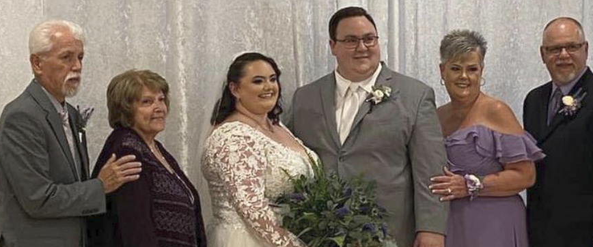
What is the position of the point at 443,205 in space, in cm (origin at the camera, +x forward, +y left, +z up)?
(329, -57, -32)

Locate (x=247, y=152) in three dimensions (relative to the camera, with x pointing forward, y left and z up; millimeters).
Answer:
(3119, 178, -106)

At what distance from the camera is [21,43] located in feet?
11.2

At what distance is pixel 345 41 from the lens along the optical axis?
135 inches

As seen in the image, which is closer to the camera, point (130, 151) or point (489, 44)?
point (130, 151)

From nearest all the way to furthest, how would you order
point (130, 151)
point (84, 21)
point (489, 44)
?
point (130, 151)
point (84, 21)
point (489, 44)

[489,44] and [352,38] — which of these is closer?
[352,38]

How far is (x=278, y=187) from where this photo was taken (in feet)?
10.5

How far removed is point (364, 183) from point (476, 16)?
4.54 feet

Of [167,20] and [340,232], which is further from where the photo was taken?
[167,20]

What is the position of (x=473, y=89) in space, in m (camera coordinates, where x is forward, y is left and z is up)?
(3.46, -0.72, 0.14)

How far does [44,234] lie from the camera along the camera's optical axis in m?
2.85

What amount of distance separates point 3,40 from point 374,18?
169cm

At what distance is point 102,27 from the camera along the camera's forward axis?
11.6 feet

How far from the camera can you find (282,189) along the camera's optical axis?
3.21 meters

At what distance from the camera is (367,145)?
332 centimetres

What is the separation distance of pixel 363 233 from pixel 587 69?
4.10 ft

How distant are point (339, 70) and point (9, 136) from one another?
133 centimetres

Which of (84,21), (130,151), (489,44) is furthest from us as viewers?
(489,44)

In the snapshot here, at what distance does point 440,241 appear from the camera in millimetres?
3296

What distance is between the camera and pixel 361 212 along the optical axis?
10.1ft

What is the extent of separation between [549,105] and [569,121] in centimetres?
17

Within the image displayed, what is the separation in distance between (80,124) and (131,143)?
0.89ft
